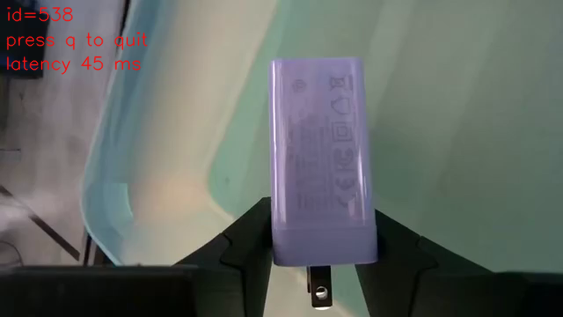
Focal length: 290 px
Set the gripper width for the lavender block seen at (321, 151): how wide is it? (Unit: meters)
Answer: 0.028 meters, roughly.
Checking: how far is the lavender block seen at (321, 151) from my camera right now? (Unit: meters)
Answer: Close to 0.082 meters.
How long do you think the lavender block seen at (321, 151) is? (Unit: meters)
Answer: Best guess, 0.060 meters.
